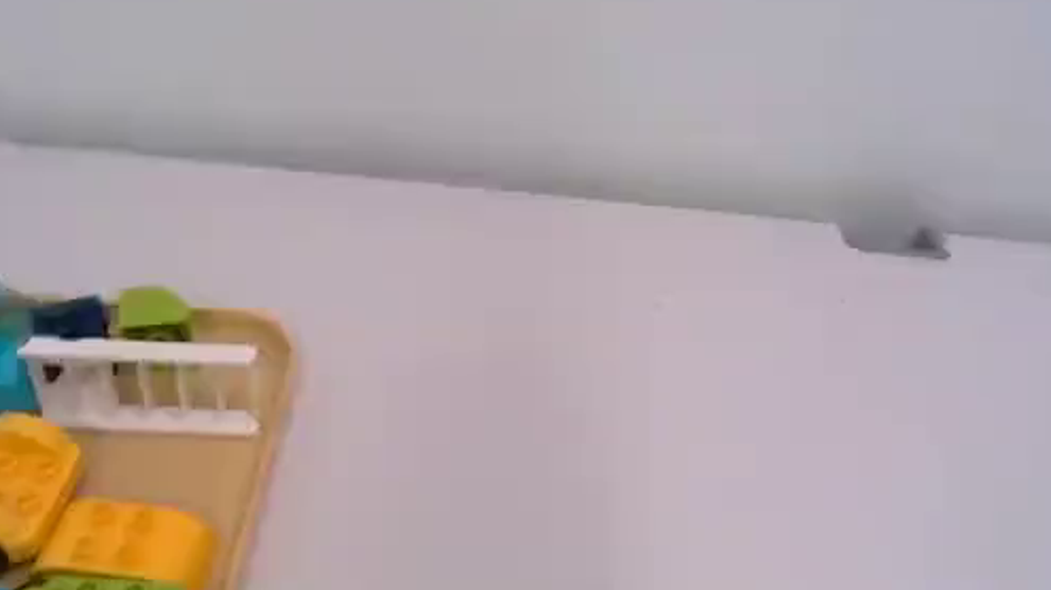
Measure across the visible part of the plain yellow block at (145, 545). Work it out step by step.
Physical size ~ 5.8 cm
Edges: (56, 530), (213, 557)
Size in pixels = sqrt((213 - 56)**2 + (557 - 530)**2) = 159 px
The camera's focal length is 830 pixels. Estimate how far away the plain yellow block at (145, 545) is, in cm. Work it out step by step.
Distance from the camera = focal length * physical size / size in pixels = 830 * 5.8 / 159 = 30.3 cm
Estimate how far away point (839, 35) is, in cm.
49.4
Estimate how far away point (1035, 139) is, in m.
0.53
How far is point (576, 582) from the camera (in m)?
0.33
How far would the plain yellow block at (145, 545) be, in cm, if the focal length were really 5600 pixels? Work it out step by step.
Distance from the camera = focal length * physical size / size in pixels = 5600 * 5.8 / 159 = 204.3 cm
